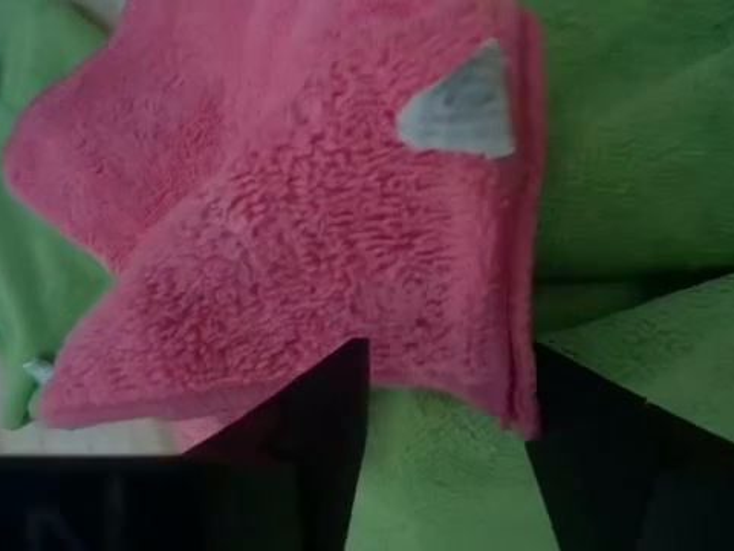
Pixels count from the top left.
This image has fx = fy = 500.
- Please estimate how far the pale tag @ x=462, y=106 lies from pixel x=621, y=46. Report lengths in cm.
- ~5.6 cm.
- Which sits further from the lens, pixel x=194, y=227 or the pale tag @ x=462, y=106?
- Pixel x=194, y=227.
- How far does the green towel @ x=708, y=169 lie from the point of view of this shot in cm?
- ~9.4 cm.
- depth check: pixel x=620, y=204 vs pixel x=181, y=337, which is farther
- Pixel x=181, y=337.
